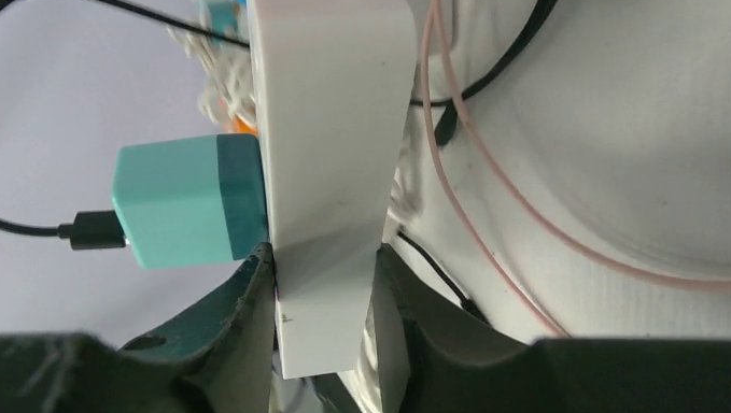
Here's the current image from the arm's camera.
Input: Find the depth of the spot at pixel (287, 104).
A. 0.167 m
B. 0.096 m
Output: B. 0.096 m
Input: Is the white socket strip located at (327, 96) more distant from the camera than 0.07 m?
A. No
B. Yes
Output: B. Yes
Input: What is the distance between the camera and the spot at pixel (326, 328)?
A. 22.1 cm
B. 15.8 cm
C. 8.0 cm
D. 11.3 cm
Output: B. 15.8 cm
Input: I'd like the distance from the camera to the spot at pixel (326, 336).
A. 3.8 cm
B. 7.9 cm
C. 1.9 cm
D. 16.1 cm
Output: D. 16.1 cm
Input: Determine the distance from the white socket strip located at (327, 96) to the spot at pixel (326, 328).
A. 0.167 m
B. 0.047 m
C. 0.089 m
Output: C. 0.089 m
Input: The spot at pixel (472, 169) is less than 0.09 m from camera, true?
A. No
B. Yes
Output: A. No
